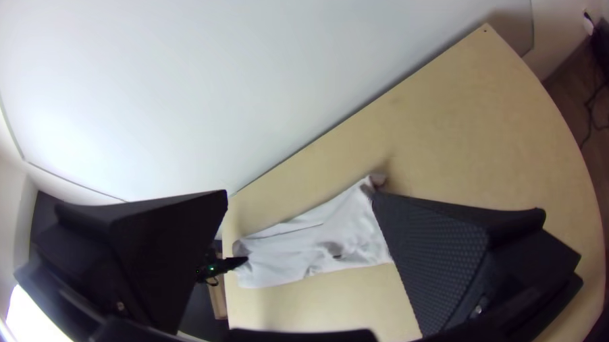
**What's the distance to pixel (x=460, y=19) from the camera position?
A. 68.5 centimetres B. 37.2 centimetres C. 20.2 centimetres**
B

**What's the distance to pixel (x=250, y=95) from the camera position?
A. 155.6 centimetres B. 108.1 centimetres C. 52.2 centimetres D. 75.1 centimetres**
C

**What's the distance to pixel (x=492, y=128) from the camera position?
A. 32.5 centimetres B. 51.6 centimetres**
A

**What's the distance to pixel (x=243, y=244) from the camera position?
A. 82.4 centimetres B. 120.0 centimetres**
A

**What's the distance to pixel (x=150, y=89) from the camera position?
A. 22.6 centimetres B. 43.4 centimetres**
B

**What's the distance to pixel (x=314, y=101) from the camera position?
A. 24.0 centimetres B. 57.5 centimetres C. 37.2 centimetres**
B

